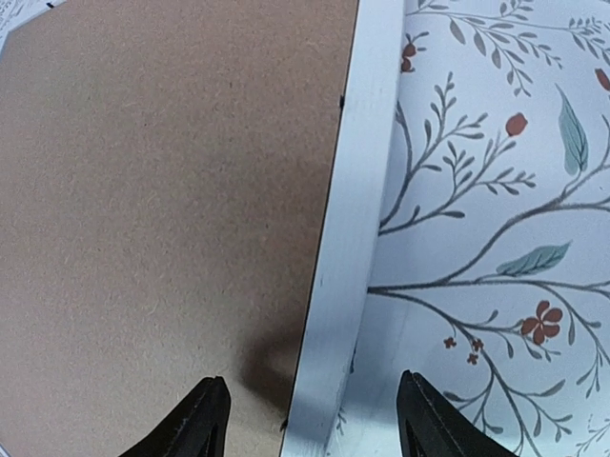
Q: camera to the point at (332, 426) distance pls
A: Estimated at 10.3 centimetres.
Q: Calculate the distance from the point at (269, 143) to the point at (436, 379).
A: That's roughly 10.0 centimetres.
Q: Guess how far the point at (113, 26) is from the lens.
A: About 13.3 centimetres from the camera.
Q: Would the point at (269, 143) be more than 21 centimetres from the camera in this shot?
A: Nope.
